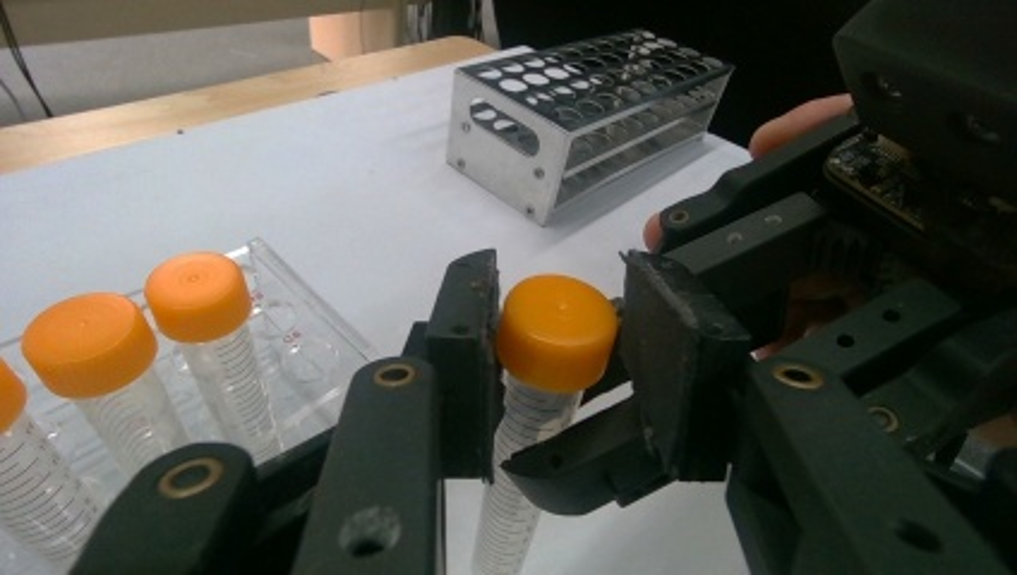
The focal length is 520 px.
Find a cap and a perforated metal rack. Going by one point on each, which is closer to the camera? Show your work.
Cap: pixel (560, 319), depth ≈ 8.9 cm
Perforated metal rack: pixel (574, 111), depth ≈ 33.4 cm
Depths: 8.9 < 33.4
Closer: cap
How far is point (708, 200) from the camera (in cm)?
13.9
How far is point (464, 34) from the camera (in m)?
1.482
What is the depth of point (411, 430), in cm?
6.1
